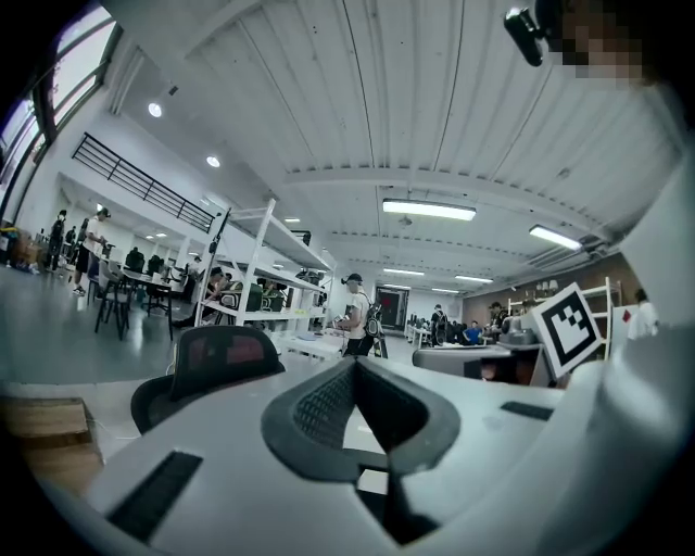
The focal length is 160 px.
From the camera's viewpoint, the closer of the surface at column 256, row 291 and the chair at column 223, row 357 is the chair at column 223, row 357.
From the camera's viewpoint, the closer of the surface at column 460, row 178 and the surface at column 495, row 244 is the surface at column 460, row 178.
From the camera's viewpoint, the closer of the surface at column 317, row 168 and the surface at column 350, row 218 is the surface at column 317, row 168.
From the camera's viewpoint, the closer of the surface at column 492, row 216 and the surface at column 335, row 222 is the surface at column 492, row 216.
